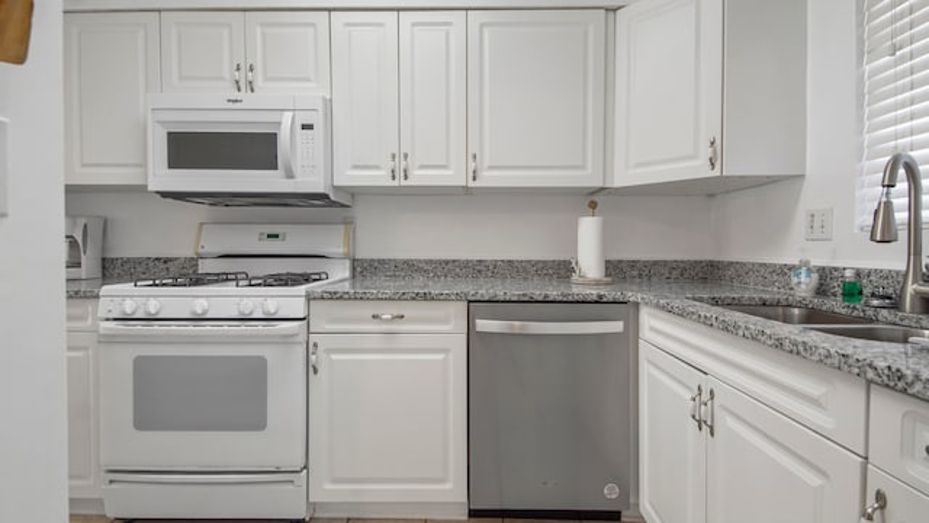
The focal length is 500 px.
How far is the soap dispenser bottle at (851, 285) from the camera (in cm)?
145.4
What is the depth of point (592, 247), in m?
2.127
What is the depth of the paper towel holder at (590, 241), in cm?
214.8
